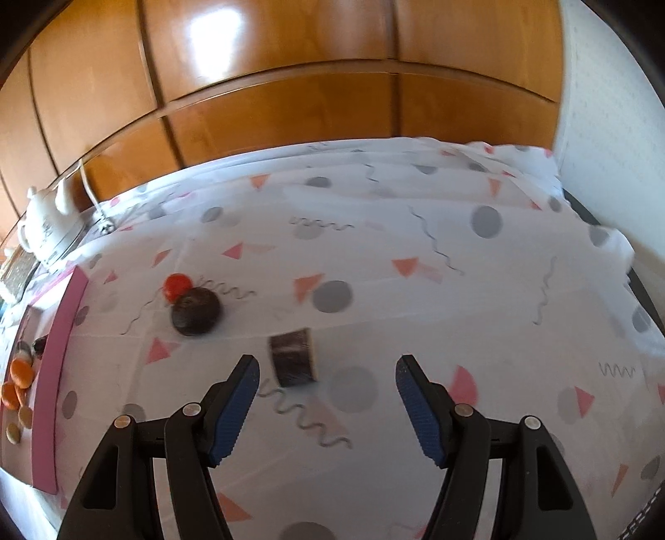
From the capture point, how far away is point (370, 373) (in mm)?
150

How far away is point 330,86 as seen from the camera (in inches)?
11.76

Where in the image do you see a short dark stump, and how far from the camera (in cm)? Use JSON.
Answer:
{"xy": [292, 361], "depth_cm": 13.3}

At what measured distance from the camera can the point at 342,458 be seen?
0.382 feet

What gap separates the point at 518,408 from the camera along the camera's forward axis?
116 millimetres

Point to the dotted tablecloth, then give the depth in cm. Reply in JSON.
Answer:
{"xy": [416, 299], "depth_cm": 18.2}

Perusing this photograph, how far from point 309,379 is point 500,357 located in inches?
5.07

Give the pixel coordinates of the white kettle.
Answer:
[44, 224]

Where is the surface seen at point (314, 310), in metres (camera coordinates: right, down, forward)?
(-0.009, 0.015, 0.187)

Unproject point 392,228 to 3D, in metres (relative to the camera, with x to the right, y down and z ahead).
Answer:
(0.064, -0.060, 0.238)

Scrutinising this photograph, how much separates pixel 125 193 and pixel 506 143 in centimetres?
76.7

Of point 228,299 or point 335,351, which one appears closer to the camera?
point 335,351

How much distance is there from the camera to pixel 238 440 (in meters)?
0.126

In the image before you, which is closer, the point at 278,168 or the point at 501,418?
the point at 501,418

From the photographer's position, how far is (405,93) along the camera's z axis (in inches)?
11.91

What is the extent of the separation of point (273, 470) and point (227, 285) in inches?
6.16

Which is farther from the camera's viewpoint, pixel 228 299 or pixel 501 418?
pixel 228 299

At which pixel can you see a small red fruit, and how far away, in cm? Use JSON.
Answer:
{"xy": [178, 284], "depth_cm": 19.4}

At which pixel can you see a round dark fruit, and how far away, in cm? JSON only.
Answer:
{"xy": [195, 311], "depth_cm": 17.1}

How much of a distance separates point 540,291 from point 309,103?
1.292 ft

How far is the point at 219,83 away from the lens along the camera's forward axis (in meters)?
0.277

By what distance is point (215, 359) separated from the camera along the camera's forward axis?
0.165 metres
